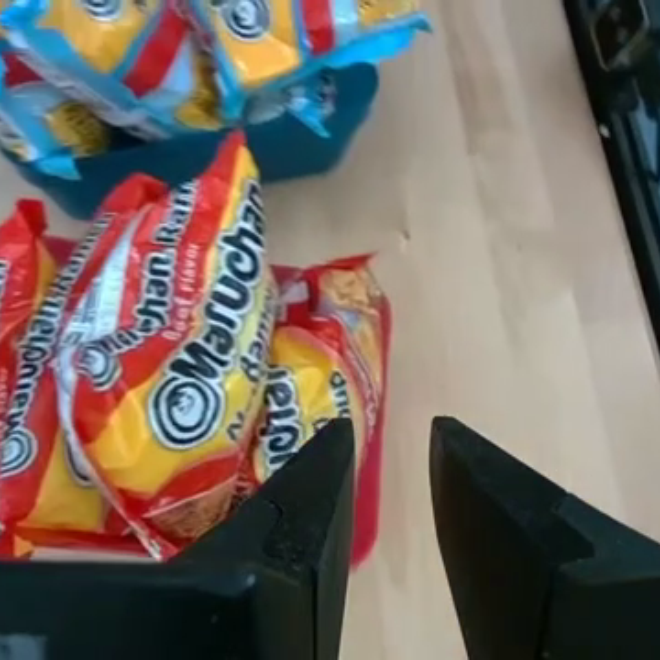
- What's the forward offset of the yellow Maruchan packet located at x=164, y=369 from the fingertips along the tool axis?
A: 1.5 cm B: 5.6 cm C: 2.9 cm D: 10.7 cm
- B
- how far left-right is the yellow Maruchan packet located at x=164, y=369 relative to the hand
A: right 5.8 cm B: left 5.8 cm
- B
